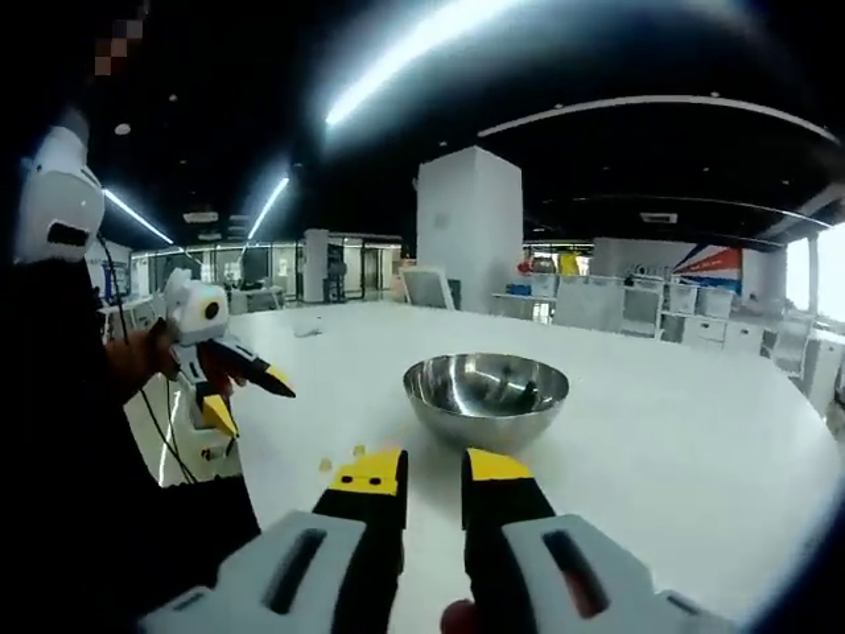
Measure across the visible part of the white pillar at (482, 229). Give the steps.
True size ≈ 144.2 cm
Edges: (417, 229), (522, 229)
Size in pixels = 522 - 417 = 105 px
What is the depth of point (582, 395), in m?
0.443
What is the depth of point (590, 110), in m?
1.999
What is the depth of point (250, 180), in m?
3.541
